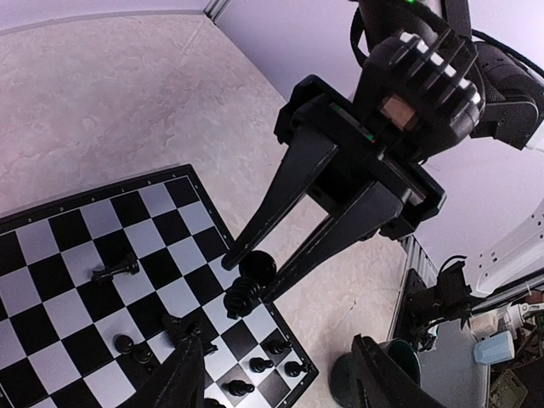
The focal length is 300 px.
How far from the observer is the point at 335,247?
135 millimetres

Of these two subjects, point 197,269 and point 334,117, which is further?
point 197,269

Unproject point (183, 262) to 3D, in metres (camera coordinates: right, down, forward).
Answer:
(-0.085, 0.054, 0.272)

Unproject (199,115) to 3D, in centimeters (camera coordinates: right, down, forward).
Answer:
(-10.5, -12.7, 40.7)

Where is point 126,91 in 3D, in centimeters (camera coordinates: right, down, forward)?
(-19.1, -14.7, 34.0)

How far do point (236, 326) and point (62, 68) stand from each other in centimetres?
37.0

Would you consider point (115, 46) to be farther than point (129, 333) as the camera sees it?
Yes

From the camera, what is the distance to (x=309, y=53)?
1.951 ft

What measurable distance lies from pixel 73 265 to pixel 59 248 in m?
0.02

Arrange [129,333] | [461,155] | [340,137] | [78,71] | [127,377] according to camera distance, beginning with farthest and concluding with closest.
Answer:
[461,155]
[78,71]
[129,333]
[127,377]
[340,137]

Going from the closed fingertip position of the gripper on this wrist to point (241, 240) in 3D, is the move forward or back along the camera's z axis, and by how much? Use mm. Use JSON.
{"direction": "forward", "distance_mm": 44}

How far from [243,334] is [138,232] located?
0.14 meters

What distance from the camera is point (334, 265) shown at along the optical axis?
43.9 cm

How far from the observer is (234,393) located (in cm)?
23.4

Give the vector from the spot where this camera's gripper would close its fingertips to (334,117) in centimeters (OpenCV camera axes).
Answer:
(2.9, -9.3, 4.6)

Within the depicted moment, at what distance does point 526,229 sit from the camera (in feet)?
1.16

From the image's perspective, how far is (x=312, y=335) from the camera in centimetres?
34.6

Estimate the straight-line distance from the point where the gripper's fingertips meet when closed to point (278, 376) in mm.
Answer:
216

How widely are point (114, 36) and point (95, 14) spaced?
96mm

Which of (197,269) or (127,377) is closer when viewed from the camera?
(127,377)

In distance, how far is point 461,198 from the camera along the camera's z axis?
582 mm

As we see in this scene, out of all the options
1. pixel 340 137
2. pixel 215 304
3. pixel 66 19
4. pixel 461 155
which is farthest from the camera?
pixel 461 155

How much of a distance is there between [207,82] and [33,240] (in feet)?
1.20

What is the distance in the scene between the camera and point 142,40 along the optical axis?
1.326 ft

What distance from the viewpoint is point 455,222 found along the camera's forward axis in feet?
2.02

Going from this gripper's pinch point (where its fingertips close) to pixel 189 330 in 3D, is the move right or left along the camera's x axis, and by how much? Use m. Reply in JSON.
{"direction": "left", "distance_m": 0.074}

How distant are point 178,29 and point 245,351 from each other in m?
0.54
